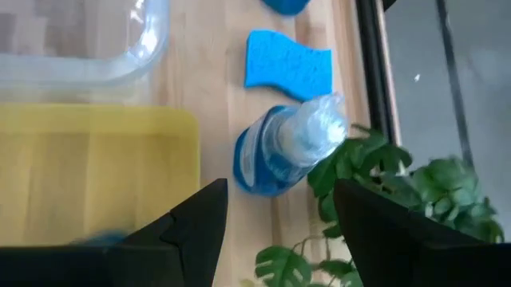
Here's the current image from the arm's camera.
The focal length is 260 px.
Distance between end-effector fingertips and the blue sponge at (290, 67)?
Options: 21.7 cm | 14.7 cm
21.7 cm
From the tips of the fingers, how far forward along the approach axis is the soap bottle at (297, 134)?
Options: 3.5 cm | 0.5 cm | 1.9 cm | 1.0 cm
3.5 cm
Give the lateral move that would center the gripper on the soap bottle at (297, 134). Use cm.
right: 0.9 cm
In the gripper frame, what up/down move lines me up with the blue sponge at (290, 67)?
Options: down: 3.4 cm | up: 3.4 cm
up: 3.4 cm
